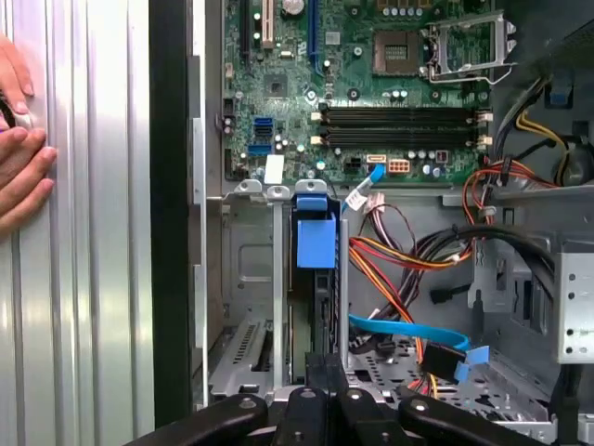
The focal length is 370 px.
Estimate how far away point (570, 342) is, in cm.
19.6
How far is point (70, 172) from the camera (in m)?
0.357
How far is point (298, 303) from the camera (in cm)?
20.6
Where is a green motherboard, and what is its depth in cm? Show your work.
Location: (329, 92)
Opposite edges: (224, 92), (488, 92)
Apparent span = 488 − 224 = 264 px
Actual span ≈ 24.0 cm
Distance = focal length × actual span / apparent span = 370 × 24.0 / 264 = 33.6 cm
